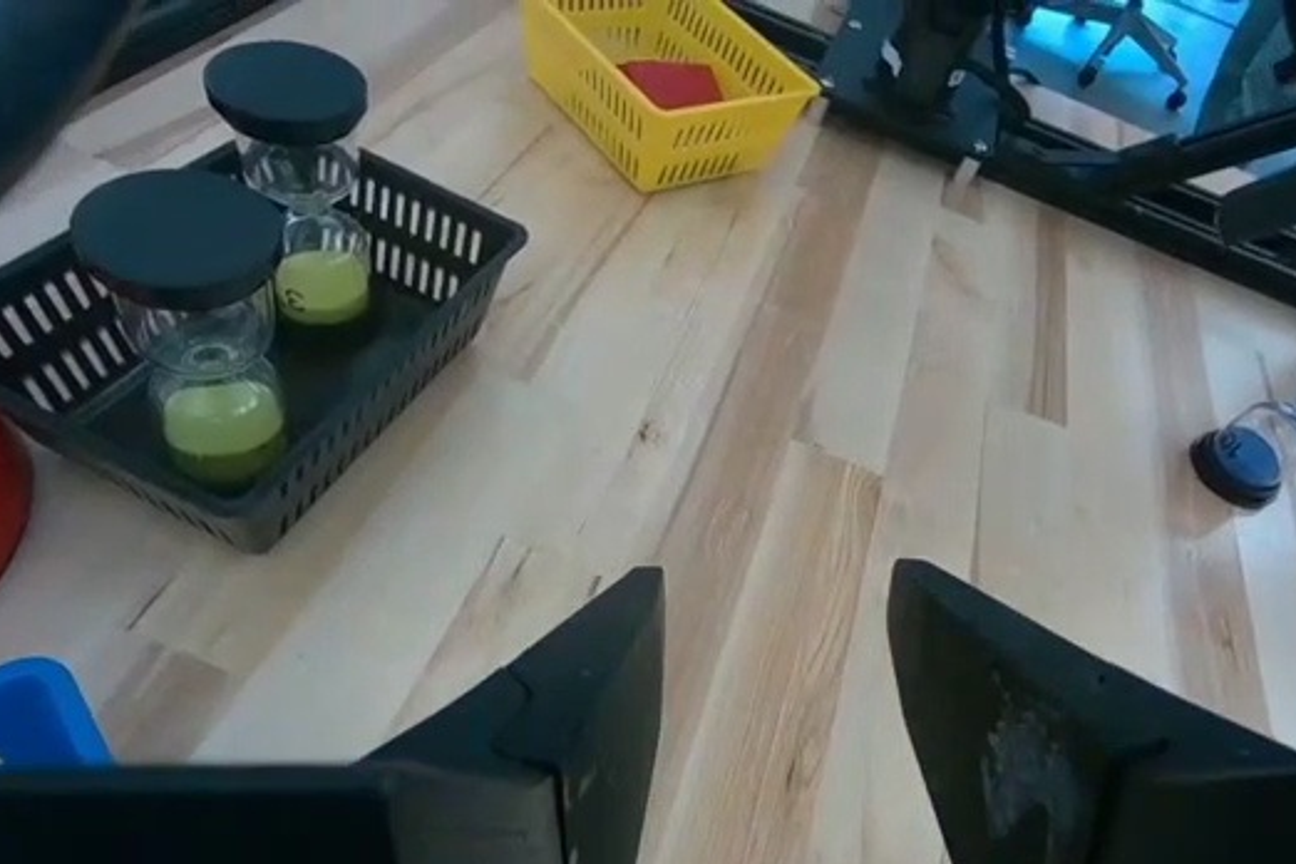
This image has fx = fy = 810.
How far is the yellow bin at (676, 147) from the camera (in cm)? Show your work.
True span ≈ 14.9 cm
Edge pixels: (549, 95), (815, 95)
Apparent span = 815 - 549 = 266 px
Depth = focal length * true span / apparent span = 810 * 14.9 / 266 = 45.4 cm
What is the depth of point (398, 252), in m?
0.332
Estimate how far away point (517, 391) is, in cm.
32.9
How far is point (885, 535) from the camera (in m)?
0.332
